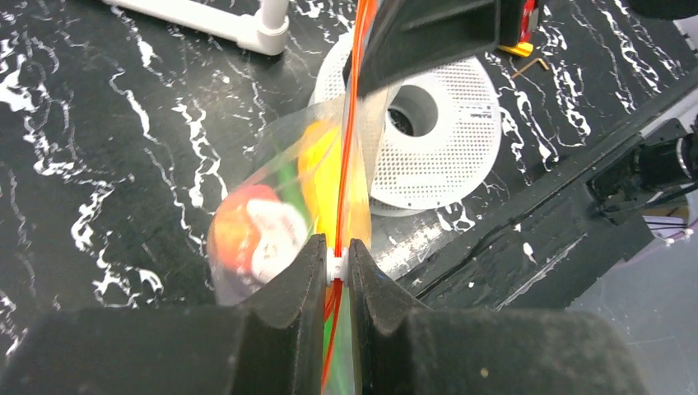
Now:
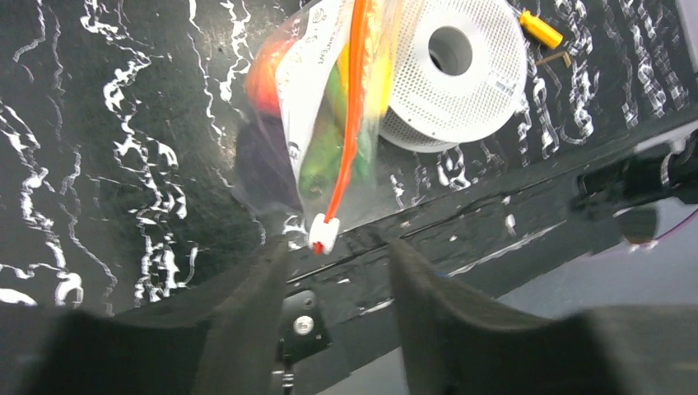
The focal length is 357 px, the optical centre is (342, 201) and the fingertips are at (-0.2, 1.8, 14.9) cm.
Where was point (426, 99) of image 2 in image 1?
[414, 173]
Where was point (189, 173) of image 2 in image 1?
[177, 293]
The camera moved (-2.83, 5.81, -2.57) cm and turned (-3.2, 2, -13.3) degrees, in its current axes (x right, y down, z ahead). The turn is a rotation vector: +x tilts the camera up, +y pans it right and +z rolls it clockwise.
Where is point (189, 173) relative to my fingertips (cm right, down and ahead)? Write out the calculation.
Same point in image 1: (177, 293)
Lens distortion: small
With the camera's turn undone = (177, 293) rotated by (3.2, -2, 13.3) degrees = (149, 232)
Parallax in y = 232 - 173 = 59 px
Pixels from centre = 232 - 201 = 31 px
Depth = (focal length * move down - pixels from centre * move ahead) / parallax = (357 * 5.81 - 31 * (-2.57)) / 59 = (2074.17 - (-79.67)) / 59 = 2153.84 / 59 = 36.5 cm
Right of the camera = (x - centre x) * depth / focal length = (189 - 342) * 36.5 / 357 = -15.6 cm
Down from the camera = (y - centre y) * depth / focal length = (173 - 201) * 36.5 / 357 = -2.9 cm
Offset = (right, down, depth) - fingertips = (-15.6, -2.9, 36.5) - (-0.2, 1.8, 14.9) = (-15.4, -4.7, 21.6) cm
Would the fingertips close on that exact spot? no
